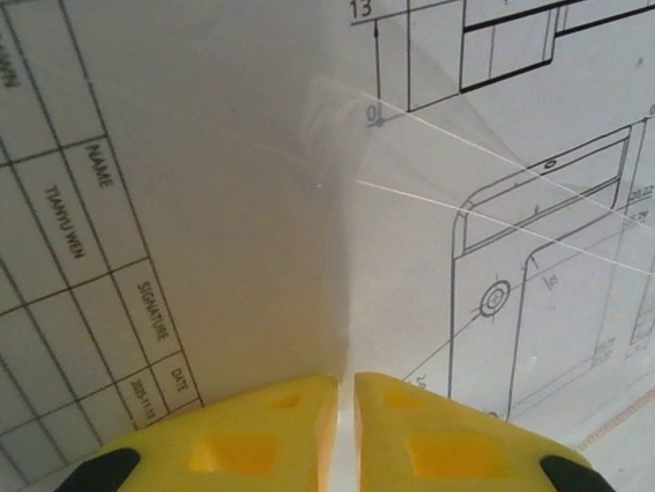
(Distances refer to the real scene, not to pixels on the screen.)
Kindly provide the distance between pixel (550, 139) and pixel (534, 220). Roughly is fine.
approx. 17 mm

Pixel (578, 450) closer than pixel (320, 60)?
no

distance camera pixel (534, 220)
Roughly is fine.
approx. 104 mm

